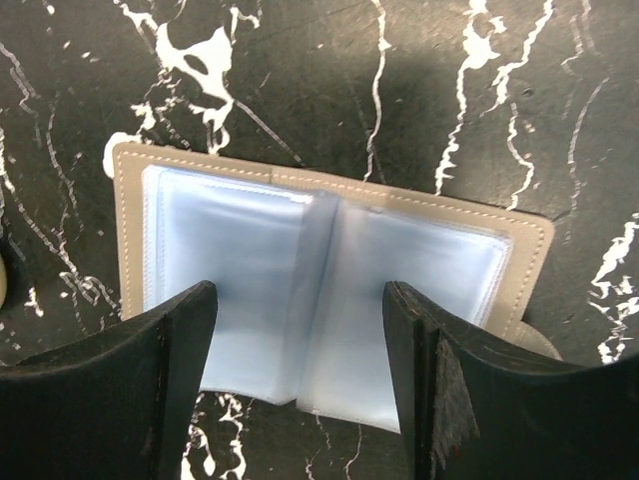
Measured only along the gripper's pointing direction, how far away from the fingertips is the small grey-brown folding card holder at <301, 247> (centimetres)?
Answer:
1.0 centimetres
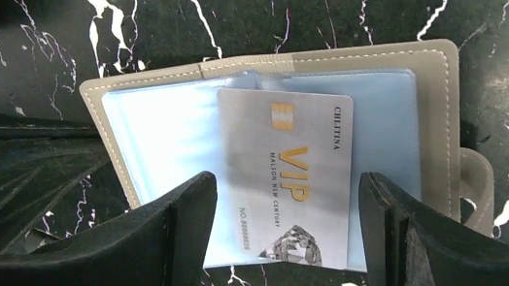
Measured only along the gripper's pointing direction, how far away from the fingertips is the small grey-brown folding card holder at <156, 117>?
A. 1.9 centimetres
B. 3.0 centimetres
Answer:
B
